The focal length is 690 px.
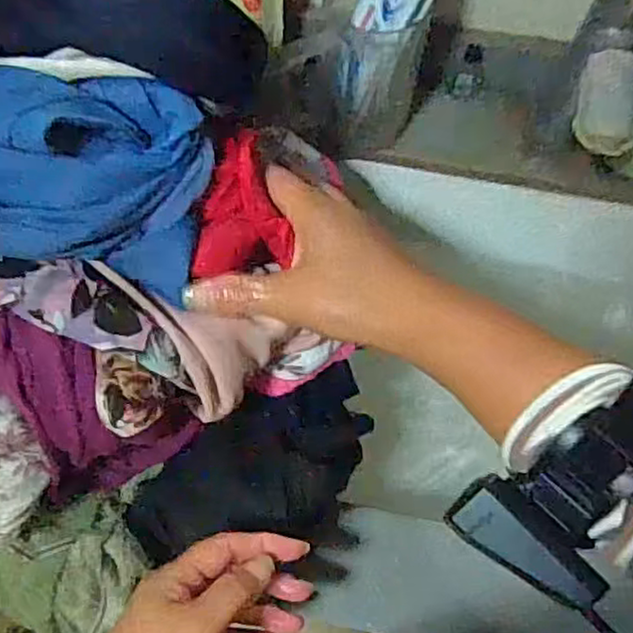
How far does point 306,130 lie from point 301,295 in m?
0.254

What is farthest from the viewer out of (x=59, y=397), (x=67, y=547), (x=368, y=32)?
(x=368, y=32)

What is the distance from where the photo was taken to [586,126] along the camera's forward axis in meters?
0.485

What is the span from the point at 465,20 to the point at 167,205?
35.5 cm

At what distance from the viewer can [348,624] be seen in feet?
1.512

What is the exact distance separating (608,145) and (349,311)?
0.242 meters

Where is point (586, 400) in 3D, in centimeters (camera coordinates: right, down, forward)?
(11.3, 3.7, 30.0)

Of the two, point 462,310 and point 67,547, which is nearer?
point 462,310

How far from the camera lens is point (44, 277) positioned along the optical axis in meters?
0.341

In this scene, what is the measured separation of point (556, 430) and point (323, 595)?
24.1 cm

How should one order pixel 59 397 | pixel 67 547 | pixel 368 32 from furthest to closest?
pixel 368 32
pixel 67 547
pixel 59 397

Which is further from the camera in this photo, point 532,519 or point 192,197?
point 192,197

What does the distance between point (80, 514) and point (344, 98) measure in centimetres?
36.2

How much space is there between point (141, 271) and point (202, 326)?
4.4cm

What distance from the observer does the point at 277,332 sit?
38.5cm

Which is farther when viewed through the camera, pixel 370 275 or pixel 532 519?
pixel 370 275

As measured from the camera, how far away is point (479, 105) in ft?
2.048

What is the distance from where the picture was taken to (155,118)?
343mm

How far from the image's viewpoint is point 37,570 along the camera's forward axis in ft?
1.328

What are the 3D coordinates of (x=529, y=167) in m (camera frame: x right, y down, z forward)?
(0.181, -0.124, 0.633)

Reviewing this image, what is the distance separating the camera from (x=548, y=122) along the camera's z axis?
0.609 metres

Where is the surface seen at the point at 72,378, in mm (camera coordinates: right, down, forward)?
(-125, 32, 342)

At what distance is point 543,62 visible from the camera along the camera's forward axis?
23.22 inches
